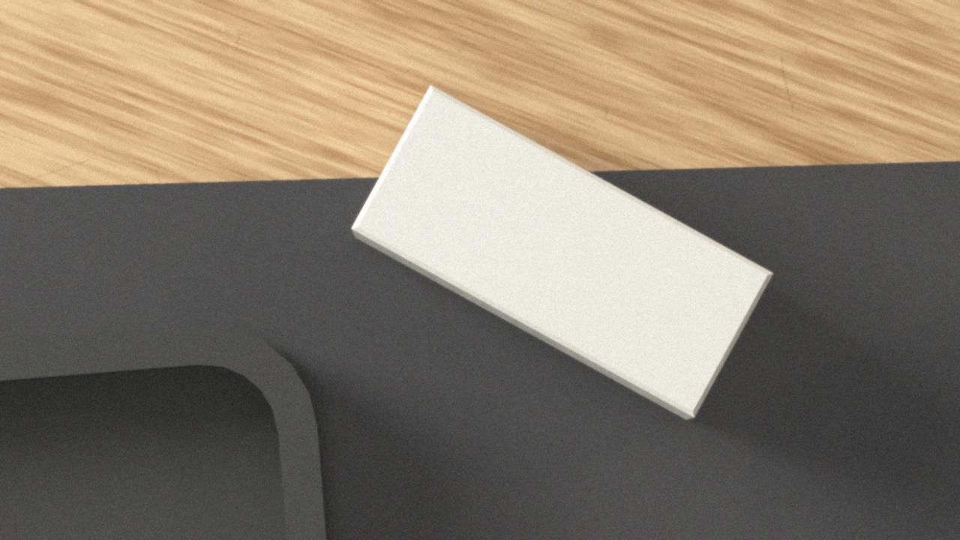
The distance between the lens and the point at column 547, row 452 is 78 cm.
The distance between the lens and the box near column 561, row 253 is 75 cm.
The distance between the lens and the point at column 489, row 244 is 75 cm.
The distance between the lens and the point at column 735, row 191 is 78 cm.
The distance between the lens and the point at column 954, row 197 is 78 cm.
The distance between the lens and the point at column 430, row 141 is 75 cm.
